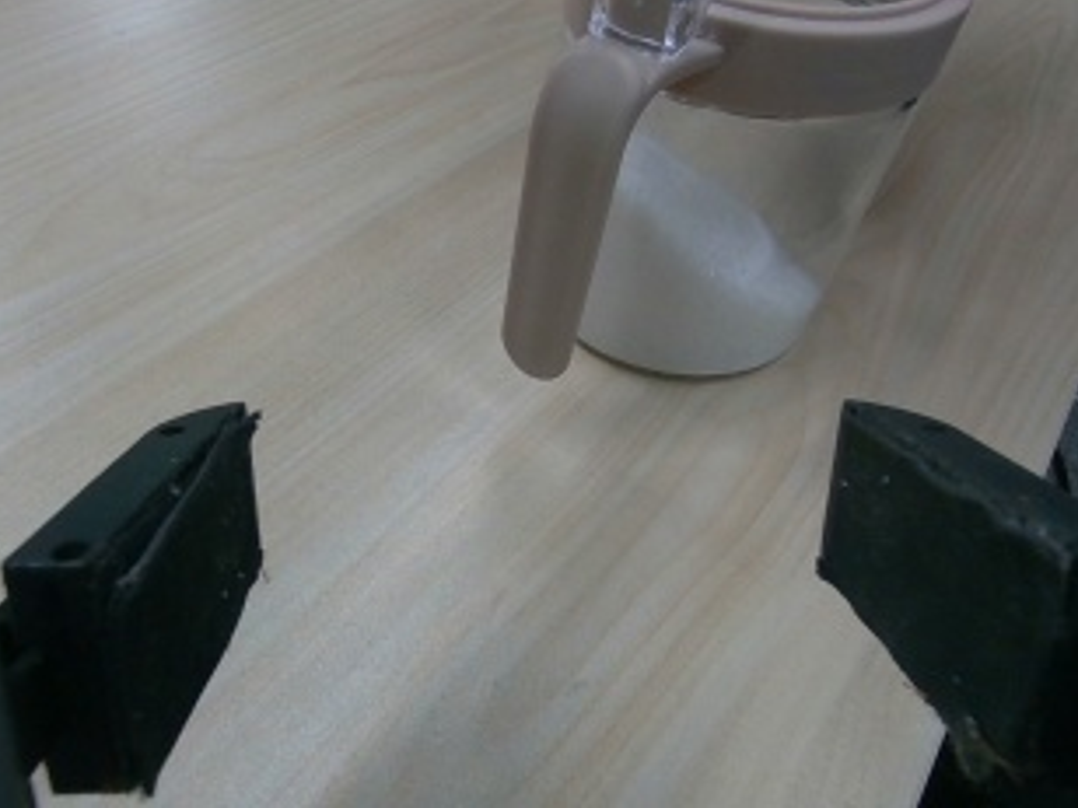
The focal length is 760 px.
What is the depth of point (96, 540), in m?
0.066
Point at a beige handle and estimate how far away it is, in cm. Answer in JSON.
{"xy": [603, 82], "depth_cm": 12.7}
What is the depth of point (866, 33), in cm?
13.0
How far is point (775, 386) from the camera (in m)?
0.205
